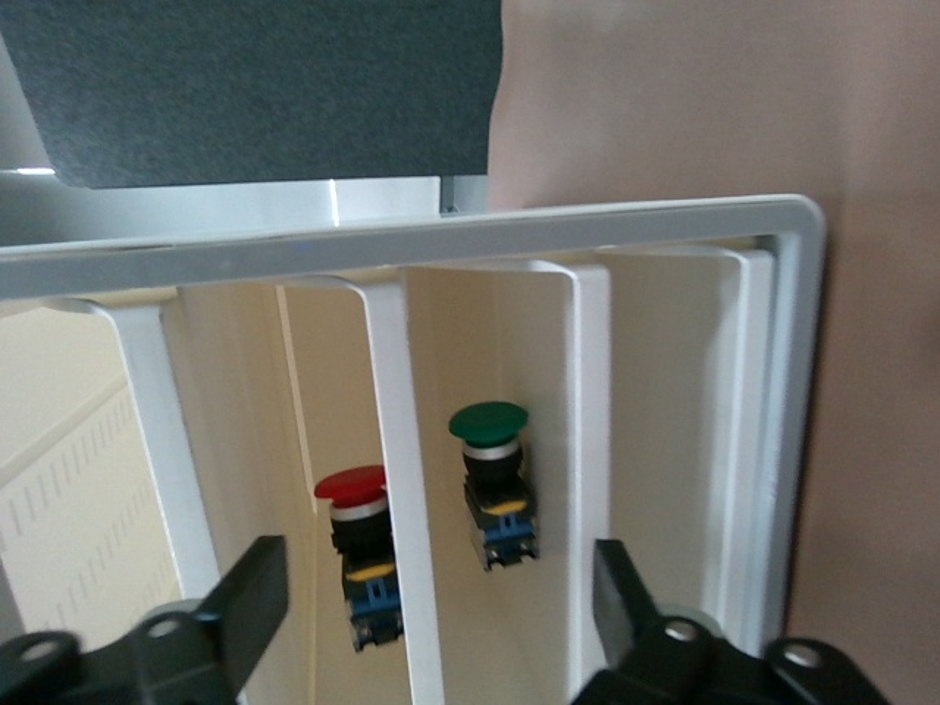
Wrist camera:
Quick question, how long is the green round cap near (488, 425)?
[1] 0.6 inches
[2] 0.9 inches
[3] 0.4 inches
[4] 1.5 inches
4
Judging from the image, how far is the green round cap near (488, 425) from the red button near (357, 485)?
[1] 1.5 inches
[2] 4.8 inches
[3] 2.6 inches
3
